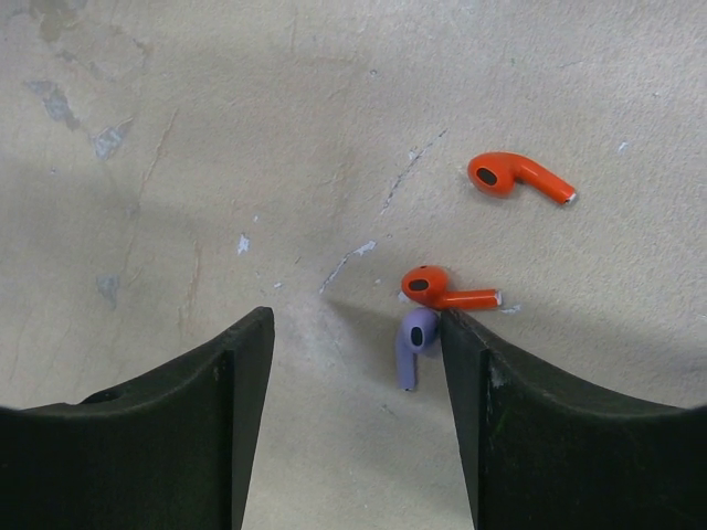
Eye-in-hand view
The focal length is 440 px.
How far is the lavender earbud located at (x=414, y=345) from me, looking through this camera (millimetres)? 152 millimetres
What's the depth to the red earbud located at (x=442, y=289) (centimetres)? 14.8 centimetres
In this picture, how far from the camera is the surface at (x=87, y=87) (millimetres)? 200 millimetres
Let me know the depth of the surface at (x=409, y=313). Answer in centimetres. 15.7 centimetres
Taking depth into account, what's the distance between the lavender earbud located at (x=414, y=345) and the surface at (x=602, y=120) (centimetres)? 9.2 centimetres
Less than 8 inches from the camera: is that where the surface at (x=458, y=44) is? Yep
